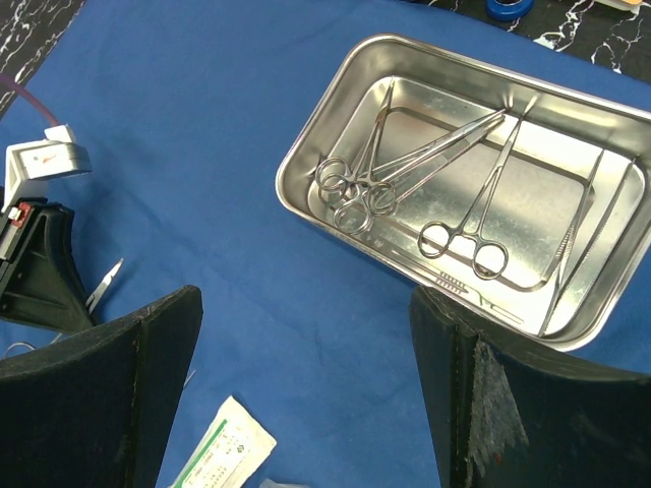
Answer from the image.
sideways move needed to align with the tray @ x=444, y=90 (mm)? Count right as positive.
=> +109
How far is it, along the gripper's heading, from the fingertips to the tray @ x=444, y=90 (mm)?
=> 225
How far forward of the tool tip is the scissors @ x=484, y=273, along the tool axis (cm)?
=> 8.5
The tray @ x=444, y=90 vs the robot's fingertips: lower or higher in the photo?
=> higher
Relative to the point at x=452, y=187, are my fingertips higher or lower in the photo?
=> lower
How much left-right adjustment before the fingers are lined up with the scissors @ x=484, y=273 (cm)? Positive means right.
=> +12.4
